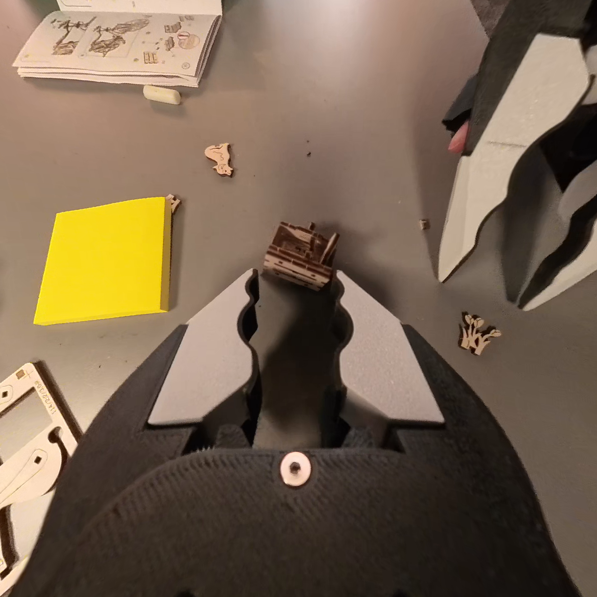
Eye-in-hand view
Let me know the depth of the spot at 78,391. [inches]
5.6 inches.
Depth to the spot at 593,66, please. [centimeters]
10.2 centimeters.
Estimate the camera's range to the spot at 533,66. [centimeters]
9.4 centimeters.
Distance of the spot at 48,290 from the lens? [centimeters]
15.4 centimeters.
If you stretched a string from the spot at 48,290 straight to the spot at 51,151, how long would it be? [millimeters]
124 millimeters.
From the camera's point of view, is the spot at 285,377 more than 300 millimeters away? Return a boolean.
False
